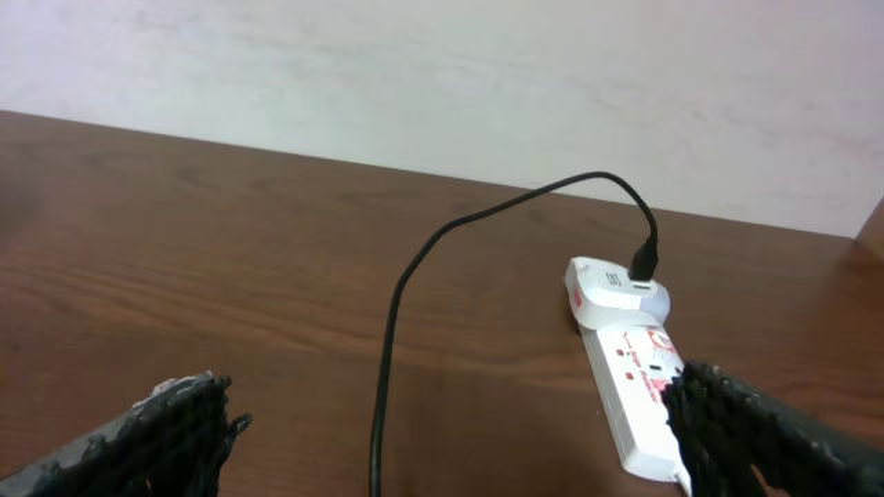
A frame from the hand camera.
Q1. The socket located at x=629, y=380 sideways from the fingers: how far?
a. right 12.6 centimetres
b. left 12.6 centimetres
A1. a. right 12.6 centimetres

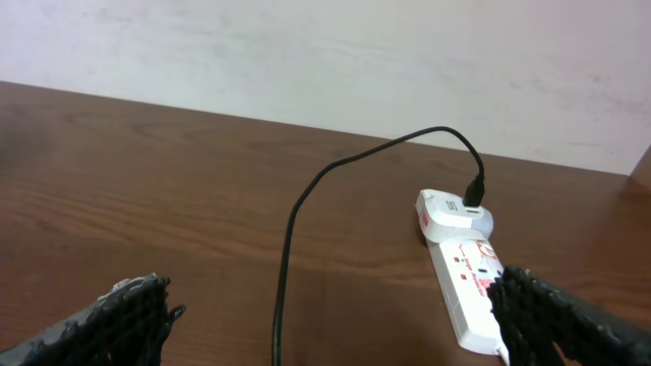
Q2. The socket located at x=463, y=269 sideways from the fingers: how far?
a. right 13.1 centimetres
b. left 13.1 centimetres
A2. a. right 13.1 centimetres

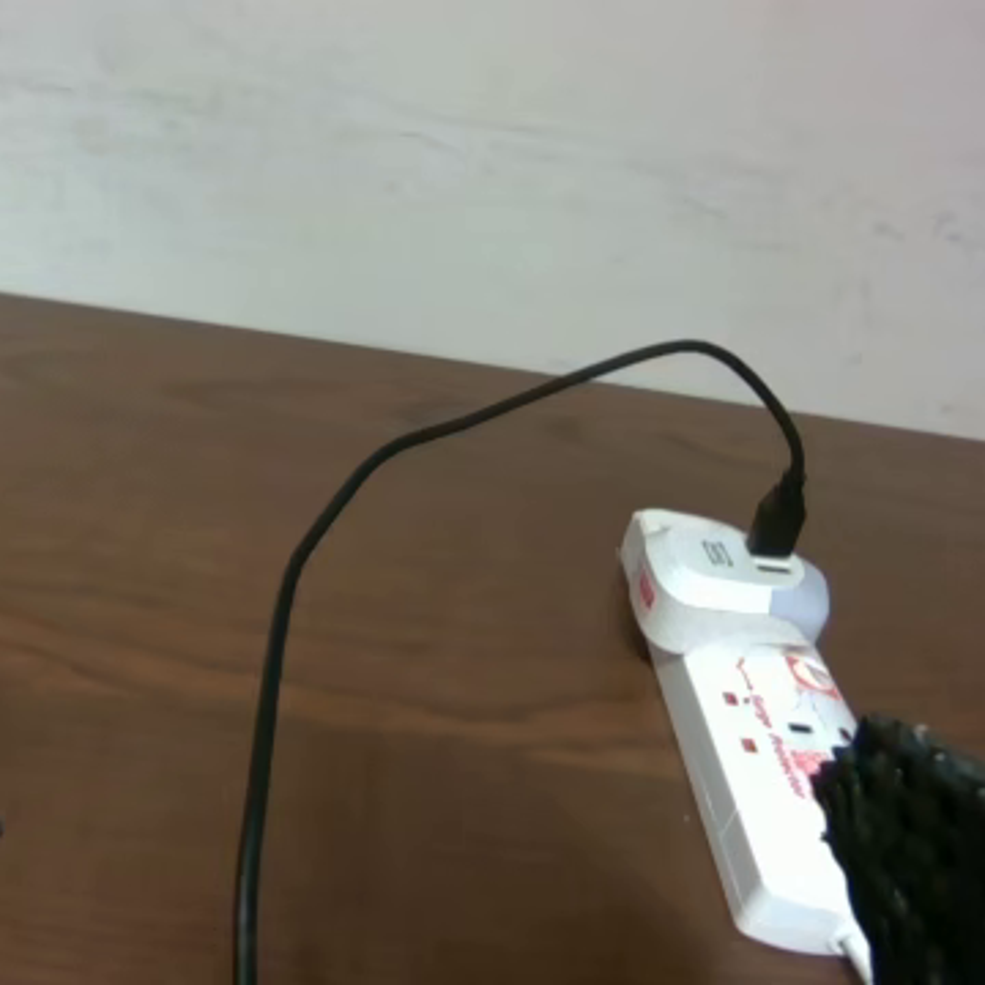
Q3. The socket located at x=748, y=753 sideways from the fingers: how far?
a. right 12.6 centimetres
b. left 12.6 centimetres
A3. a. right 12.6 centimetres

